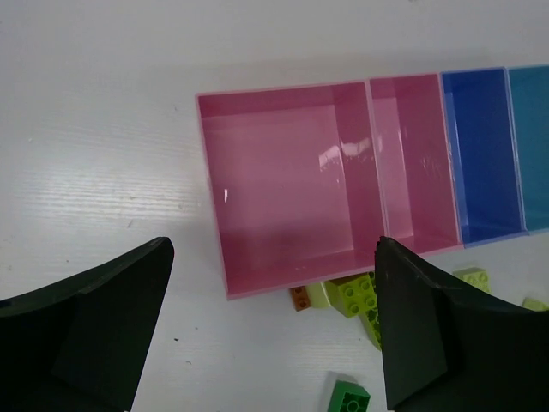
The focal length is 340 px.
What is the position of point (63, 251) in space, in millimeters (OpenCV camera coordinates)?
(-197, 40, 310)

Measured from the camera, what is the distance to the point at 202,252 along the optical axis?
33.6 cm

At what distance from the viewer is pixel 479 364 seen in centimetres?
6.4

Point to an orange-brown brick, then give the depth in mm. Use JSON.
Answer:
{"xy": [300, 297], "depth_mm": 349}

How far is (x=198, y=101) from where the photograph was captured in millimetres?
273

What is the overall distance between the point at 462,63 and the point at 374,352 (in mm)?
351

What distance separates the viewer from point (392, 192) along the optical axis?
37.5 cm

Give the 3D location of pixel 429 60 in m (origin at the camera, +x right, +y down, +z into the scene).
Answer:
(0.179, -0.172, 0.386)

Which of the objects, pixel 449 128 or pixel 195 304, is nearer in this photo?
pixel 195 304

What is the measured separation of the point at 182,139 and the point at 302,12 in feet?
0.608

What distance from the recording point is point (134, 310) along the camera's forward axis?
115mm

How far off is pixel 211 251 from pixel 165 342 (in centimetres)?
10.0

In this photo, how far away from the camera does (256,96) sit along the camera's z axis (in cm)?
28.8

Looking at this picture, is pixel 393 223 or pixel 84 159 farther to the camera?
pixel 393 223

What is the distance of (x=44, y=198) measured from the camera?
1.005ft

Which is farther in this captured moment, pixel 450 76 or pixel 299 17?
pixel 299 17

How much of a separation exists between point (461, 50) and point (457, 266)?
0.840ft

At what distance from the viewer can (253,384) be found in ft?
1.142
